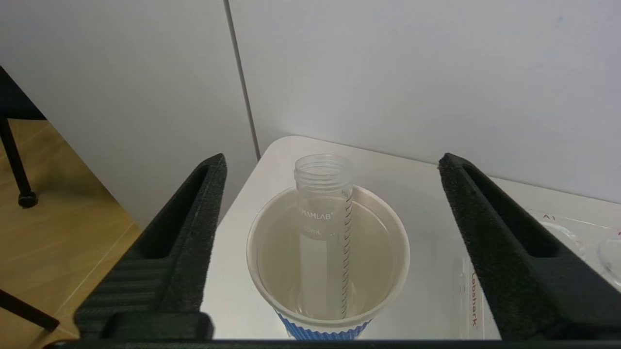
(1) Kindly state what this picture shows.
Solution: The picture shows a black gripper positioned before a pale cup that holds a clear, graduated container on a white surface.
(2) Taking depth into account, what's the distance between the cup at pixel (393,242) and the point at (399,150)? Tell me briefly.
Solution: Close to 17.7 cm.
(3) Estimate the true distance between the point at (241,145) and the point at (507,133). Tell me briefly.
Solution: Roughly 29.4 cm in a straight line.
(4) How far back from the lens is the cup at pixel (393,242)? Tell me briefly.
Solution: Roughly 15.6 cm.
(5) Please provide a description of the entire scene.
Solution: A clear glass bottle or tube with a threaded neck and graduated markings stands inside a pale cup with a blue pattern near its base. The cup rests on a white surface beside light grey panels, with other clear items lying at the right and a wooden-toned floor visible at the left. Two black gripper fingers extend into the view from either side.
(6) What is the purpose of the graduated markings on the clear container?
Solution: They are normally used to measure the volume of the contents.
